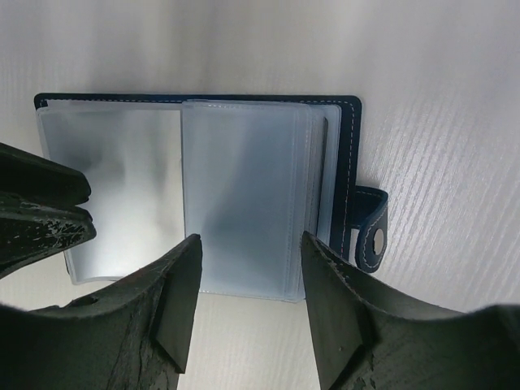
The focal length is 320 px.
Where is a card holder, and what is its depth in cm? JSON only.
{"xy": [270, 162], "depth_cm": 14.9}
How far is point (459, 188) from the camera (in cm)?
14.0
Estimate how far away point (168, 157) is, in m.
0.165
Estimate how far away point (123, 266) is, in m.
0.178
